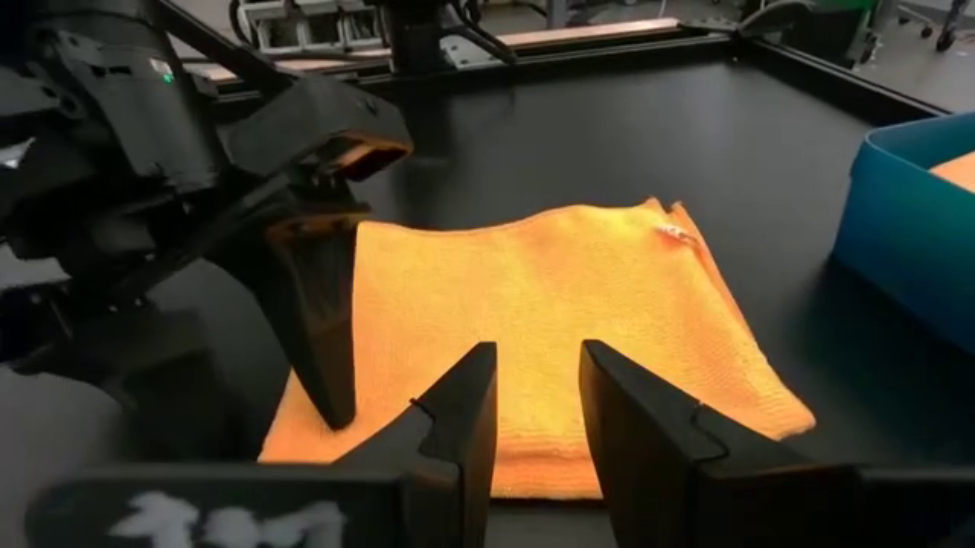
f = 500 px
Q: Which way is the orange-yellow towel @ x=473, y=273, left or right of the gripper jaws?
A: left
Q: Figure out whether the blue tray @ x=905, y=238 lies left or right of the hand.
A: right
